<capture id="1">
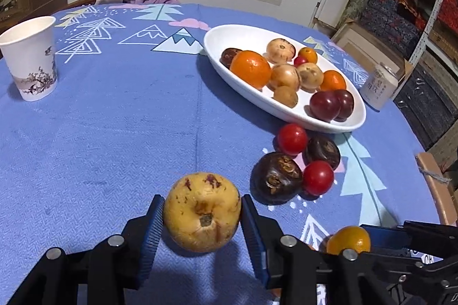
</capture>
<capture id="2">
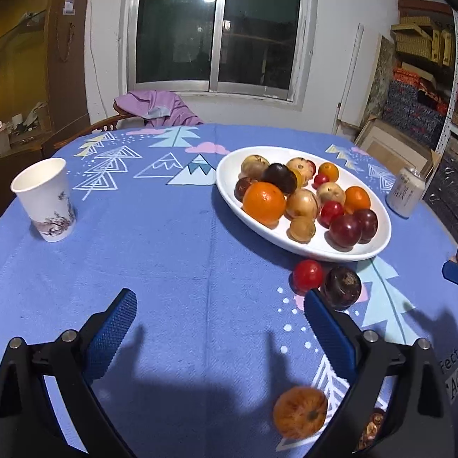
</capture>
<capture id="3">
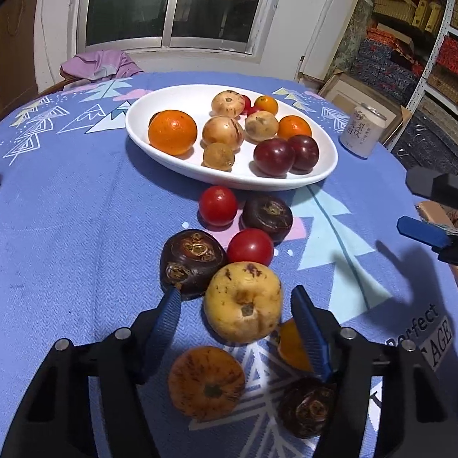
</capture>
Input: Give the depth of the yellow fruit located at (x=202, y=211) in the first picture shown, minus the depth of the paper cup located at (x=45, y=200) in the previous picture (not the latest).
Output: -3 in
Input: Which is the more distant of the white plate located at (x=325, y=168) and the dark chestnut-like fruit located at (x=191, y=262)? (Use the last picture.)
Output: the white plate
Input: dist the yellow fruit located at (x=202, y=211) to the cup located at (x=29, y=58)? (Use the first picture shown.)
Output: 9 in
